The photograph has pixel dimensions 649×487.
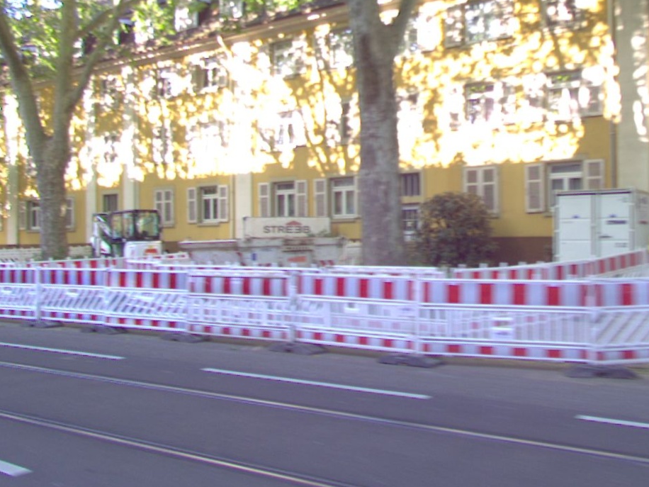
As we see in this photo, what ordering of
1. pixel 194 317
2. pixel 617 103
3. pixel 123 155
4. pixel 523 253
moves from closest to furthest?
pixel 194 317, pixel 617 103, pixel 523 253, pixel 123 155

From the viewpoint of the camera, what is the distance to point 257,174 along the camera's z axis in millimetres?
30705

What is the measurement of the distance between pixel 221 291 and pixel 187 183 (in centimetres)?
2332

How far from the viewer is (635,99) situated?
68.2ft

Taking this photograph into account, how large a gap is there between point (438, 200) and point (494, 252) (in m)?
2.41

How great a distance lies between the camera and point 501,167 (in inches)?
929

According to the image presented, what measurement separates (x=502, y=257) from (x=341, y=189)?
25.3 feet

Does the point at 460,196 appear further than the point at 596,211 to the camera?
Yes

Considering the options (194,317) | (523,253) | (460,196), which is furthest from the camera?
(460,196)

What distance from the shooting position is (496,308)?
824cm

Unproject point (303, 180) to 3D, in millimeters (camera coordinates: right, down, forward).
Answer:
(-817, -2506, 29083)

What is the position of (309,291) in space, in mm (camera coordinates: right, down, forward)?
(-199, 646, 9913)

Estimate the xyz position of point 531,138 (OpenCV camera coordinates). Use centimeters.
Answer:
(691, -339, 2292)

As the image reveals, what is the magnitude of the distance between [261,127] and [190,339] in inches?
793

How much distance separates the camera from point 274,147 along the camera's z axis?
99.1 feet

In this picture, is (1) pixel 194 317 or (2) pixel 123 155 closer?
(1) pixel 194 317

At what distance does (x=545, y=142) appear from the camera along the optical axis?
74.3 feet

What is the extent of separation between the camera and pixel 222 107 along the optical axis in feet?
105

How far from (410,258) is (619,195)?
26.4ft

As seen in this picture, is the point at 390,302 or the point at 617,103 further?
the point at 617,103

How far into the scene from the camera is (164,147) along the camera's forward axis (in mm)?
34387

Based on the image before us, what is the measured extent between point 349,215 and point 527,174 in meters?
7.92

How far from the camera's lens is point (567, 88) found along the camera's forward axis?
22.3 m
